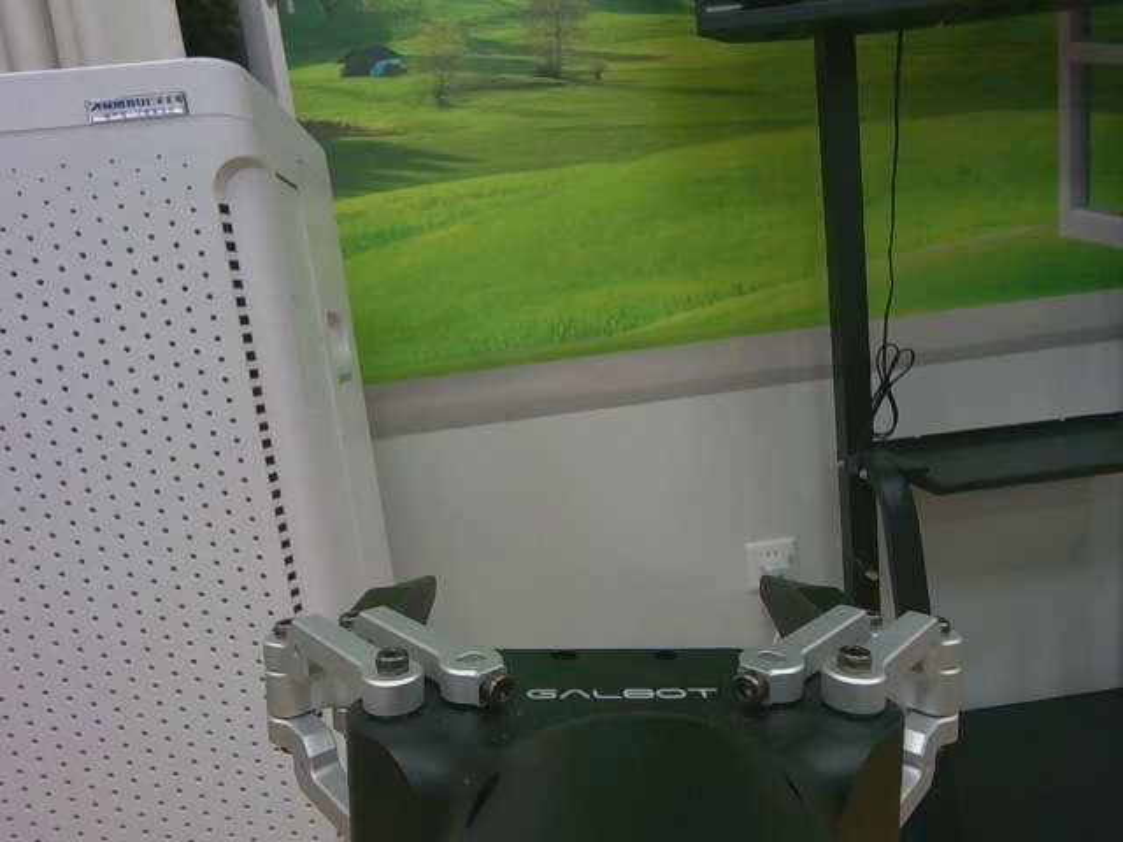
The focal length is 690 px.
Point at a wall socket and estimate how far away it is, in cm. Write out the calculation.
Position in the image: (769, 556)
Edges: (747, 567), (794, 562)
Size in the image = sqrt((794 - 747)**2 + (567 - 562)**2) = 47 px
Physical size ~ 8.0 cm
Distance from the camera = focal length * physical size / size in the image = 690 * 8.0 / 47 = 117.4 cm
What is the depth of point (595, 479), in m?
1.117
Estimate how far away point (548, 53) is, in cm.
100.9
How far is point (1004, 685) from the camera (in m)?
1.230
